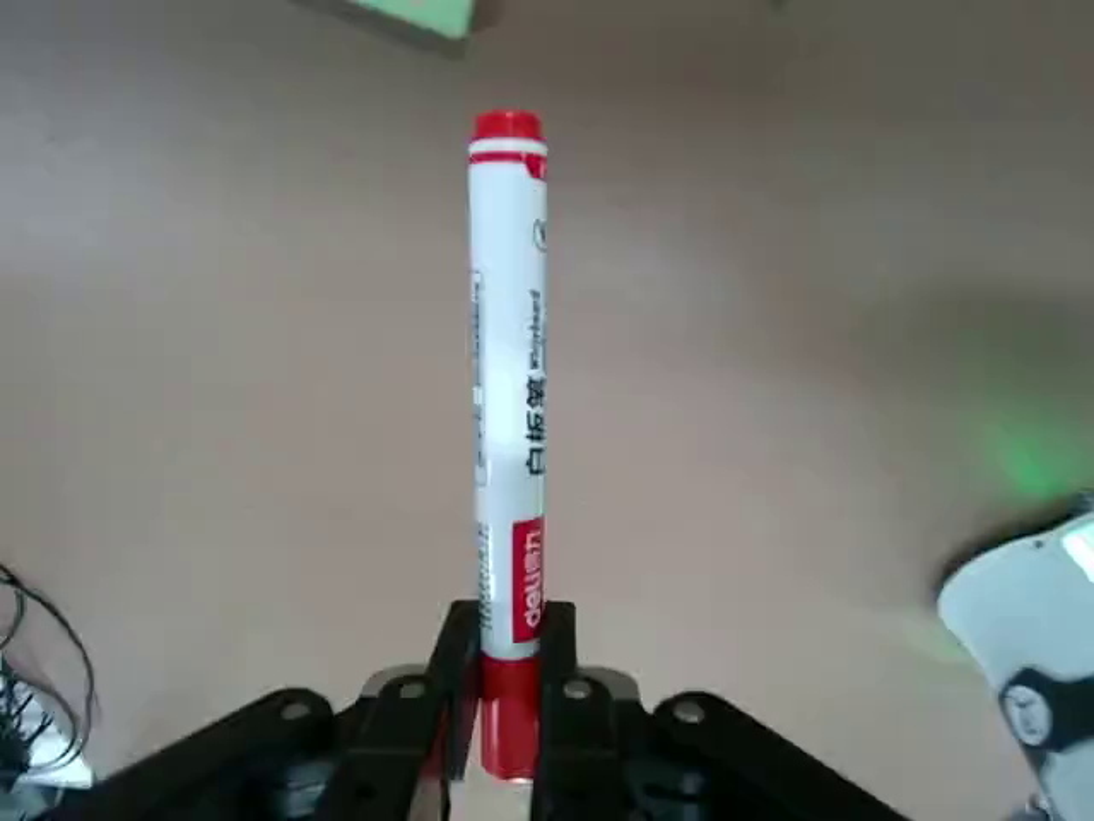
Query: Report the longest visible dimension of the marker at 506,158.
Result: Maybe 13.4cm.
